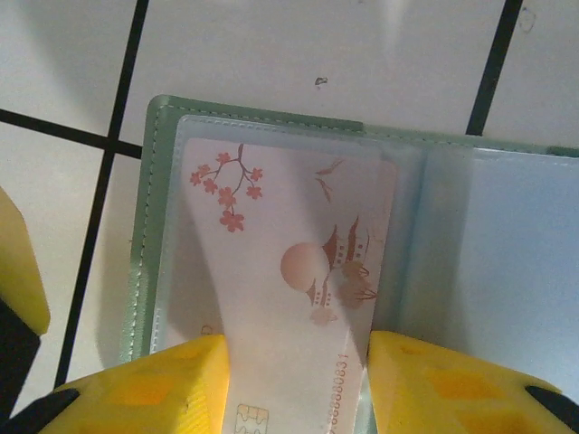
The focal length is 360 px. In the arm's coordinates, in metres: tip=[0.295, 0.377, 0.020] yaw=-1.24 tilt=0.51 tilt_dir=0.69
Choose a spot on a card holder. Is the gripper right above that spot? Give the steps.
Card holder: at (145, 226)
Where the gripper would land: (297, 352)
Offset right in the picture ≈ -0.046 m
Offset up in the picture ≈ 0.034 m
Picture right, in the arm's axes = (cos(yaw), sin(yaw)) = (cos(-1.24), sin(-1.24)) = (0.325, -0.946)
Picture up, in the arm's axes = (-sin(yaw), cos(yaw)) = (0.946, 0.325)
Move = offset right × picture right + offset up × picture up = -0.046 × (0.325, -0.946) + 0.034 × (0.946, 0.325) = (0.017, 0.055) m
Target = tip + move = (0.295, 0.377) + (0.017, 0.055) = (0.312, 0.432) m
Distance to move = √(0.017² + 0.055²) = 0.058 m
Lined up (within 0.02 m)? 0.058 ≥ 0.02, so no
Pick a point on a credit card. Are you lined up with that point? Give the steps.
Credit card: at (289, 270)
Where the gripper would land: (297, 352)
Offset right in the picture ≈ -0.001 m
Offset up in the picture ≈ 0.022 m
Picture right, in the arm's axes = (cos(yaw), sin(yaw)) = (cos(-1.24), sin(-1.24)) = (0.325, -0.946)
Picture up, in the arm's axes = (-sin(yaw), cos(yaw)) = (0.946, 0.325)
Move = offset right × picture right + offset up × picture up = -0.001 × (0.325, -0.946) + 0.022 × (0.946, 0.325) = (0.020, 0.008) m
Target = tip + move = (0.295, 0.377) + (0.020, 0.008) = (0.315, 0.385) m
Distance to move = √(0.020² + 0.008²) = 0.022 m
Lined up (within 0.02 m)? 0.022 ≥ 0.02, so no
